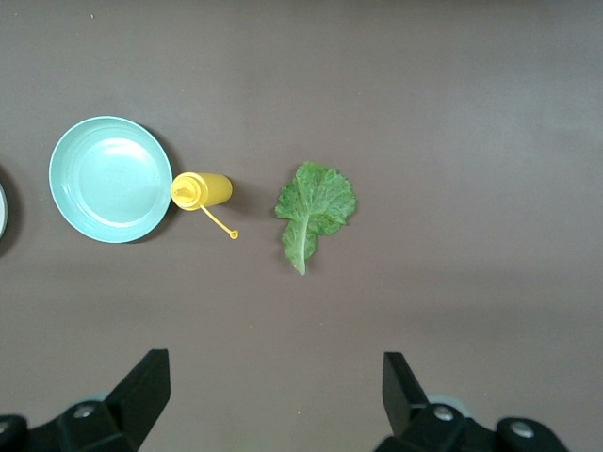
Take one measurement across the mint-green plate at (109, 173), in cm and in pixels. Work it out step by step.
True size ~ 19.9 cm
Edges: (110, 117), (110, 242)
Apparent size = 242 - 117 = 125 px
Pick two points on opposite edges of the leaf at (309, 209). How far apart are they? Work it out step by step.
True size ~ 14.0 cm
Edges: (283, 242), (339, 174)
Apparent size = sqrt((339 - 283)**2 + (242 - 174)**2) = 88 px
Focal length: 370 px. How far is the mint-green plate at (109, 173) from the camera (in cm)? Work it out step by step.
Depth = focal length * true size / apparent size = 370 * 19.9 / 125 = 58.9 cm
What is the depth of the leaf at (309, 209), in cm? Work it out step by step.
Depth = focal length * true size / apparent size = 370 * 14.0 / 88 = 58.9 cm
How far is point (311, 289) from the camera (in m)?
0.612
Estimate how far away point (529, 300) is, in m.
0.600
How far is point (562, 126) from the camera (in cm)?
56.0
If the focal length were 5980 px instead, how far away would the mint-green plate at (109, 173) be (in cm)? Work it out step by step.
Depth = focal length * true size / apparent size = 5980 * 19.9 / 125 = 952.0 cm
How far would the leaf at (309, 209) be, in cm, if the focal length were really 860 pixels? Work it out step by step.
Depth = focal length * true size / apparent size = 860 * 14.0 / 88 = 136.8 cm
